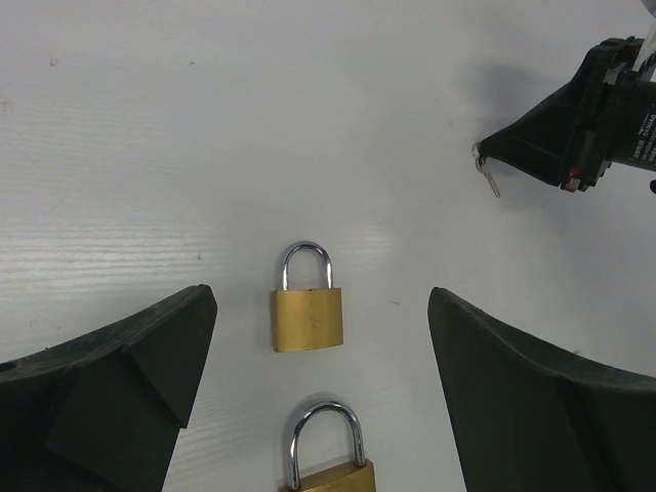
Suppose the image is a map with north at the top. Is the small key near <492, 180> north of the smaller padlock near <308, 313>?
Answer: yes
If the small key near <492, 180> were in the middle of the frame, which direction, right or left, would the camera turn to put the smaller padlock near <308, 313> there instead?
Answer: left
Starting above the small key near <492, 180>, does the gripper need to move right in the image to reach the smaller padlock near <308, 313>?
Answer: no
